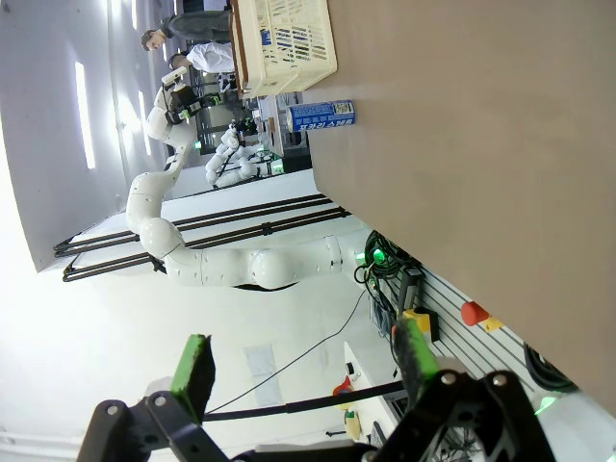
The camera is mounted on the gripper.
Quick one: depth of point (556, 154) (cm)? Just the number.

23

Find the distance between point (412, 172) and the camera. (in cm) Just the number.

50

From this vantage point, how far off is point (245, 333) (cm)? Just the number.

214

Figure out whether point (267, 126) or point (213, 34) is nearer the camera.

point (213, 34)

